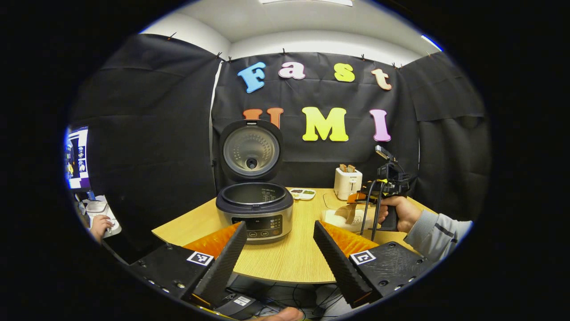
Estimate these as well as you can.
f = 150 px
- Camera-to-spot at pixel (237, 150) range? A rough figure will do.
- The depth of the spot at pixel (237, 150) is 49cm.
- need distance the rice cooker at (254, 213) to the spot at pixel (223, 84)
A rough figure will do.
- Straight-line distance, the rice cooker at (254, 213) to the spot at pixel (223, 84): 126cm.
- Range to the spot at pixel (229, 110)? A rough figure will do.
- The spot at pixel (229, 110) sits 104cm from the camera.
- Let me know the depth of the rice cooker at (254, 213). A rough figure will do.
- The rice cooker at (254, 213) sits 31cm from the camera.
